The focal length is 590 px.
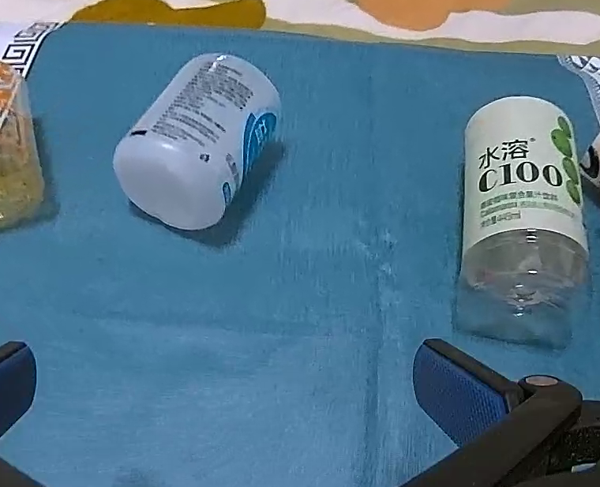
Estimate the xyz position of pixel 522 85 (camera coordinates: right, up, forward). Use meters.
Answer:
(0.156, 0.106, 0.377)

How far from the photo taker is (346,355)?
270mm

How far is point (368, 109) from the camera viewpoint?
0.35 meters

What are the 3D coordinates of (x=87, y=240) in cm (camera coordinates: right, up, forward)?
(-11.0, 0.1, 29.3)

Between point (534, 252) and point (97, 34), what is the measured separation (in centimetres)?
32.1

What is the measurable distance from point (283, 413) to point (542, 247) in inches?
5.32

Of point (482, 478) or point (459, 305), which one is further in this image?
point (459, 305)

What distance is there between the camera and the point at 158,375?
0.26 metres

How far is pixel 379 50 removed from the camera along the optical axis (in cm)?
38.6

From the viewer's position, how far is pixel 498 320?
0.929ft

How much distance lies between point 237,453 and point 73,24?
0.32 meters

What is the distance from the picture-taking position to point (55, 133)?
0.33m

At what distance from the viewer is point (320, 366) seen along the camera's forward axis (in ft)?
0.87

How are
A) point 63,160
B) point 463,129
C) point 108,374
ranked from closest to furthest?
1. point 108,374
2. point 63,160
3. point 463,129

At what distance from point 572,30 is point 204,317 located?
0.62 metres

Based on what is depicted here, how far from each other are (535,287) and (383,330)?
75 mm

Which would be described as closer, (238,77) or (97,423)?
(97,423)

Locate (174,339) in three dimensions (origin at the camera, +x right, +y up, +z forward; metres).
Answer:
(-0.058, -0.045, 0.268)

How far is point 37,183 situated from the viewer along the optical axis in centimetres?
28.6

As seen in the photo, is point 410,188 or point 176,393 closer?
point 176,393

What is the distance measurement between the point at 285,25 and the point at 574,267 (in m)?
0.52

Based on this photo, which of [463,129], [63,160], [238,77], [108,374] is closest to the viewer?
[108,374]

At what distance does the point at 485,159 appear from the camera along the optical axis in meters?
0.27
